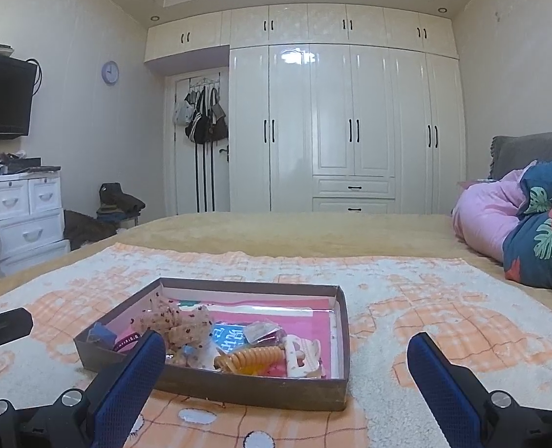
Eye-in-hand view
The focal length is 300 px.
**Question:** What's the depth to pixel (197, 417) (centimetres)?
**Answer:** 22

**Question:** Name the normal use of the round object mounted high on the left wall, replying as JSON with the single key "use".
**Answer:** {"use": "telling the time"}

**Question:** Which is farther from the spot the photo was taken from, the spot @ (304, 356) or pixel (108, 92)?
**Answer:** pixel (108, 92)

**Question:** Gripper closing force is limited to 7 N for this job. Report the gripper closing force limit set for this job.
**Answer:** 7 N

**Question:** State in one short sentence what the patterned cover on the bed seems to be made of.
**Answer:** It seems to be made of fabric.

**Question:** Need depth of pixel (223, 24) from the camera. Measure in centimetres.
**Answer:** 264

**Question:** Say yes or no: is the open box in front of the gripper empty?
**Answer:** No, it holds several items.

